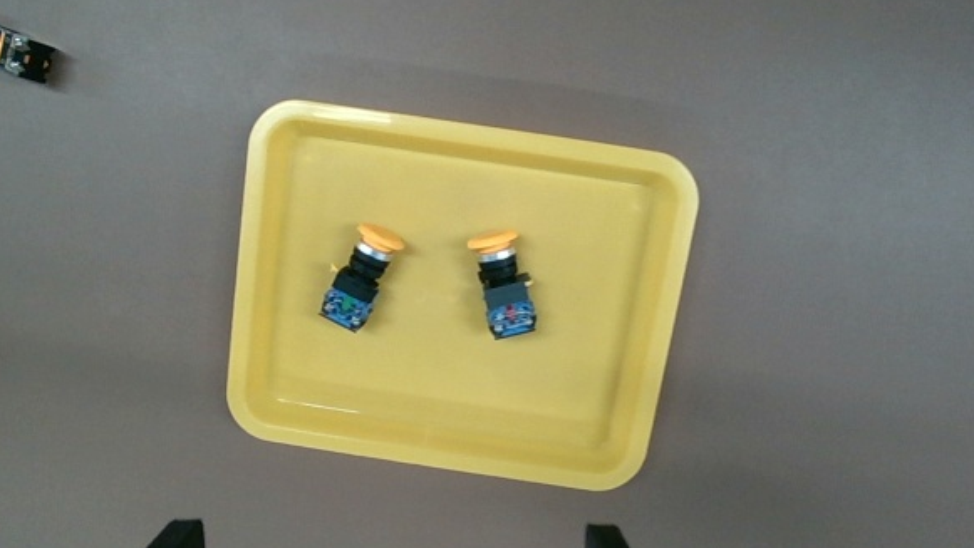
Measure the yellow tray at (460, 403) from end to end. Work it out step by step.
Actual size ≈ 33.3 cm
Endpoints: (237, 263), (673, 328)
Apparent size = √((673 − 237)² + (328 − 263)²) = 441 px
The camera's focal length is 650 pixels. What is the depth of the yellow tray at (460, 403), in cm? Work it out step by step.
Distance = focal length × actual size / apparent size = 650 × 33.3 / 441 = 49.1 cm
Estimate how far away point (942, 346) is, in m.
0.51
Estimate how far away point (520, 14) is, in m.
0.48
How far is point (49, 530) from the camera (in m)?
0.57
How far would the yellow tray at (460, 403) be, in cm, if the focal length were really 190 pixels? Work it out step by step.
Distance = focal length × actual size / apparent size = 190 × 33.3 / 441 = 14.3 cm
